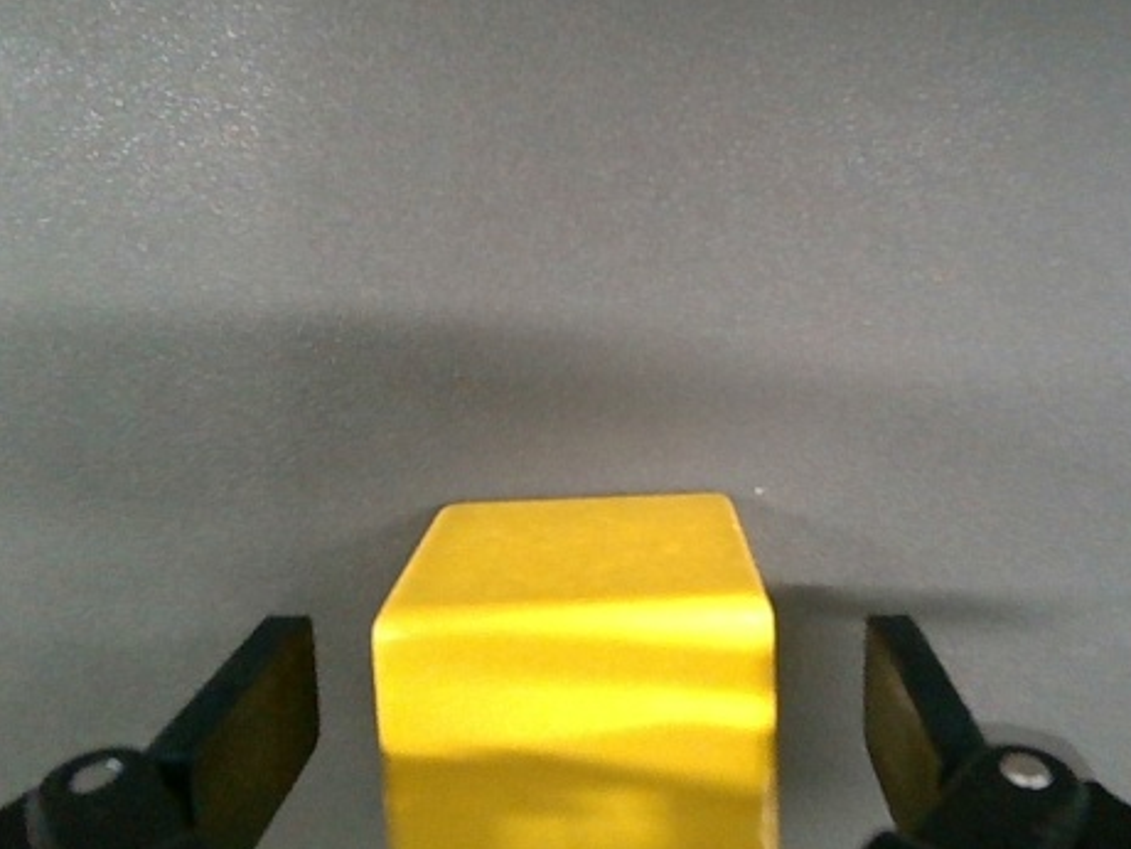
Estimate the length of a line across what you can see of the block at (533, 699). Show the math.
Physical size ≈ 4.6 cm
Edges: (378, 702), (774, 696)
Size in pixels = √((774 − 378)² + (702 − 696)²) = 396 px
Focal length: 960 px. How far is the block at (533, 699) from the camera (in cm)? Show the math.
Depth = focal length × physical size / size in pixels = 960 × 4.6 / 396 = 11.2 cm
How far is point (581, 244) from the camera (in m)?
0.158
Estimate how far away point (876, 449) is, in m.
0.161
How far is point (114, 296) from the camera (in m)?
0.156
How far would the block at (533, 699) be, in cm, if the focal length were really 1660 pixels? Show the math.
Depth = focal length × physical size / size in pixels = 1660 × 4.6 / 396 = 19.3 cm
